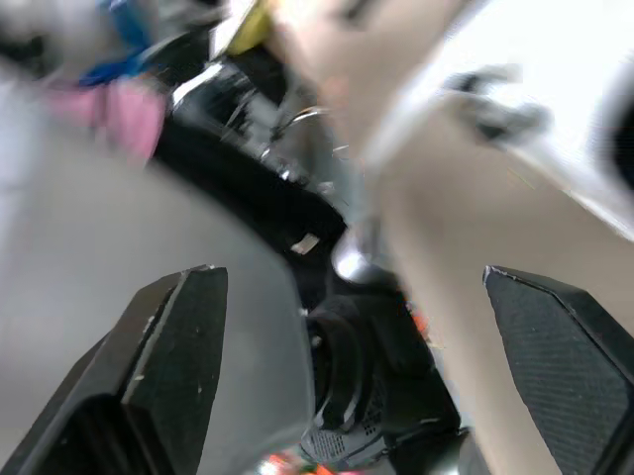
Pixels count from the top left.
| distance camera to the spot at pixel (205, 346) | 7.9 cm |
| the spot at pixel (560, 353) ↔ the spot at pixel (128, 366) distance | 7.4 cm |
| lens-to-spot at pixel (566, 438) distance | 6.9 cm |
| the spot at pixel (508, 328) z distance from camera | 9.1 cm |
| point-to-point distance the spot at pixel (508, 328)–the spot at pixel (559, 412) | 2.3 cm |
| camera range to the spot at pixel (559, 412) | 7.1 cm |
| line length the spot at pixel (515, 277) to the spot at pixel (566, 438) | 3.3 cm |
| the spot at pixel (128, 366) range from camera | 5.8 cm |
